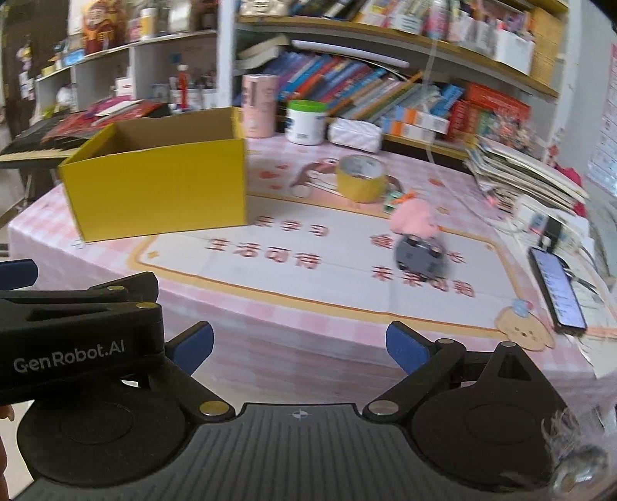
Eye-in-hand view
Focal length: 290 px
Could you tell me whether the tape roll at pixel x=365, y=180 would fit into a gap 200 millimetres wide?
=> yes
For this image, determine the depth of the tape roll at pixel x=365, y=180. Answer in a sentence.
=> The distance between the camera and the tape roll at pixel x=365, y=180 comes out to 436 millimetres.
